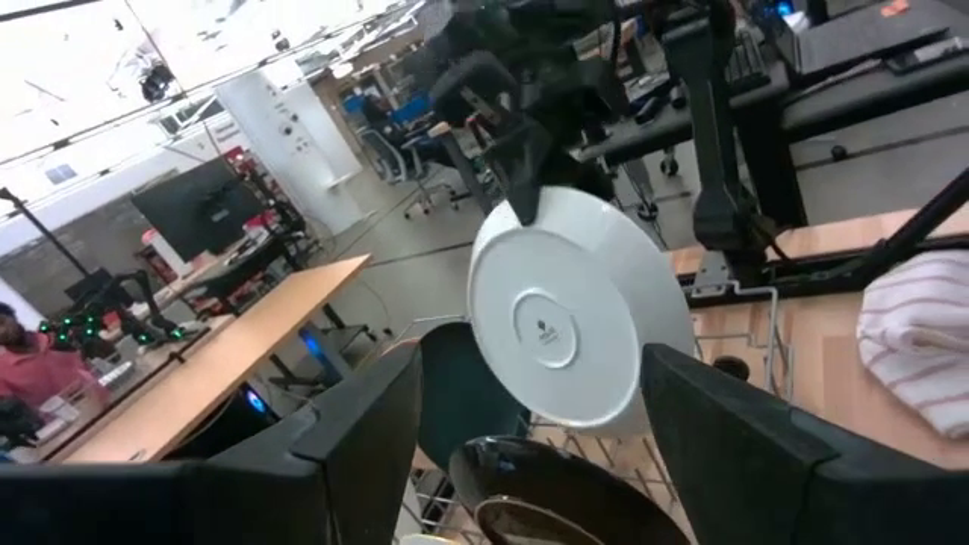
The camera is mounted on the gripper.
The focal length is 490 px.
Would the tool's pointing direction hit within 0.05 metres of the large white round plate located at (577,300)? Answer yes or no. No
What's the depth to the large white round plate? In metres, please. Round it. 0.37
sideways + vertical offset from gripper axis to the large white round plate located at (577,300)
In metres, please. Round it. 0.05 to the right and 0.09 down
